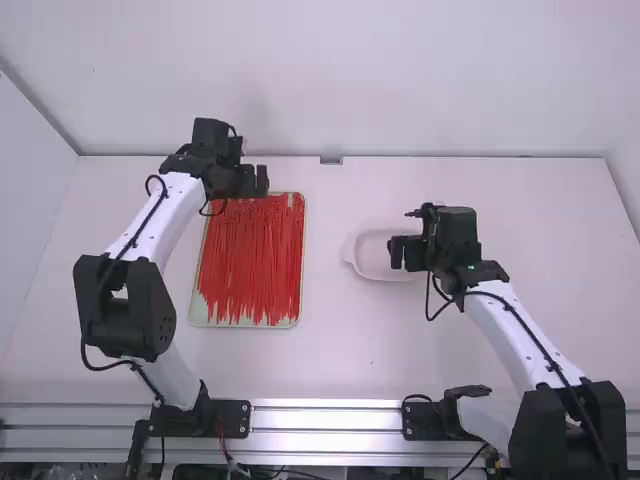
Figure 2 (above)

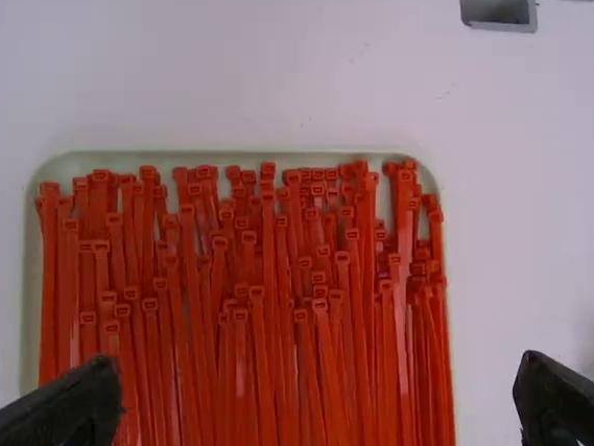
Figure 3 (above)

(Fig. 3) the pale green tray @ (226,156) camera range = 27 centimetres
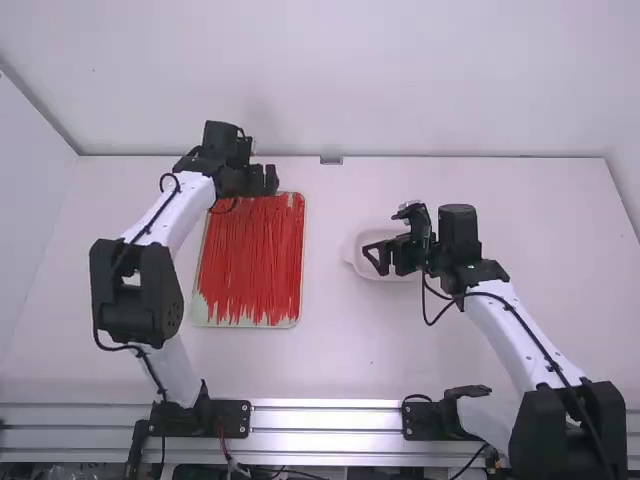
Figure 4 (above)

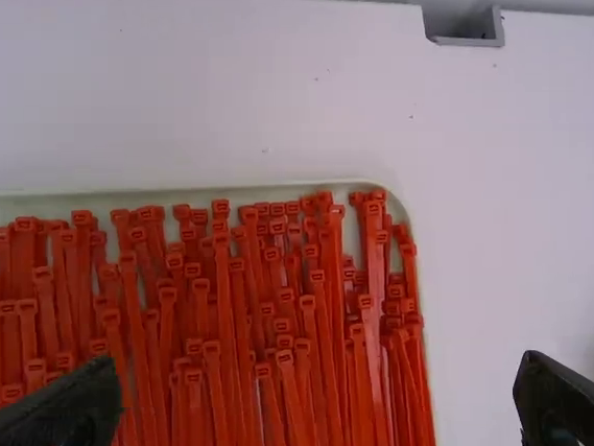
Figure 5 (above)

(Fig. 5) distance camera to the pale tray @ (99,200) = 23 centimetres
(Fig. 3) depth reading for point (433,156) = 30 centimetres
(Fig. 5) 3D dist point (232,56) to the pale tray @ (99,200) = 12 centimetres
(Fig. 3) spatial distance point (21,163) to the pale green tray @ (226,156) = 12 centimetres
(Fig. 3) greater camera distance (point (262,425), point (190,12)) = point (190,12)
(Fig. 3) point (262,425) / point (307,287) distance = 9 centimetres
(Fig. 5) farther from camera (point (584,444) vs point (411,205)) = point (411,205)
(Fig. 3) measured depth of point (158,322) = 25 centimetres
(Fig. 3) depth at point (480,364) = 28 centimetres
